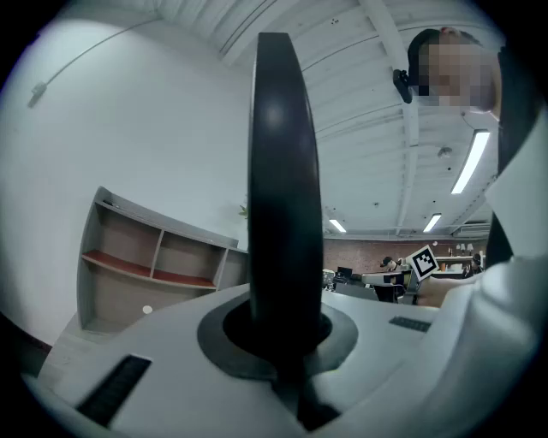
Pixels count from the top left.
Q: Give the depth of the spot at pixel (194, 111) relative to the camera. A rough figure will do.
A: About 59cm.
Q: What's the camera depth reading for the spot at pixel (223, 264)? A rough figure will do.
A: About 61cm.
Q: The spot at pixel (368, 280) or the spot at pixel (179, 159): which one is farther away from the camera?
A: The spot at pixel (179, 159).
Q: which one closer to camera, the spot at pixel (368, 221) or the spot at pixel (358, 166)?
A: The spot at pixel (358, 166).
